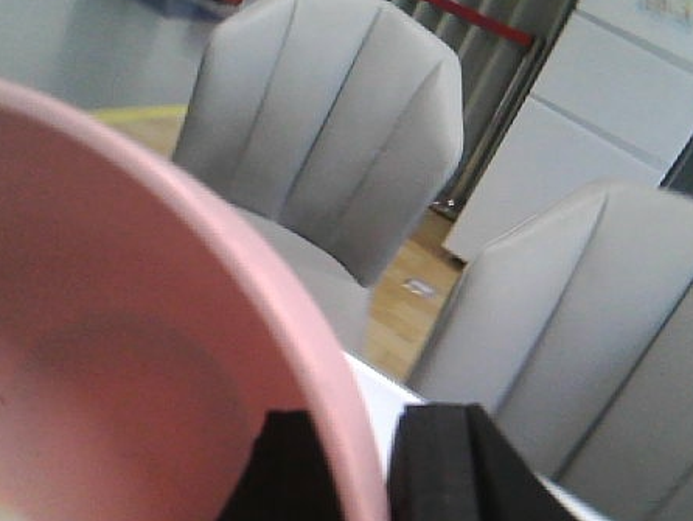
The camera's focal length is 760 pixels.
the spot at x=27, y=514 camera depth: 0.156 meters
the spot at x=188, y=199 depth from viewpoint: 0.095 meters
closer one (the spot at x=196, y=400, the spot at x=308, y=308): The spot at x=308, y=308
estimated 3D distance, the spot at x=519, y=356 to the spot at x=27, y=514: 0.896 meters
spatial distance the spot at x=308, y=308 to the spot at x=662, y=210: 0.988 meters
camera distance difference the spot at x=681, y=30 vs the spot at x=519, y=356: 1.718 meters
estimated 3D distance, the spot at x=188, y=199 to the spot at x=196, y=400: 0.061 meters
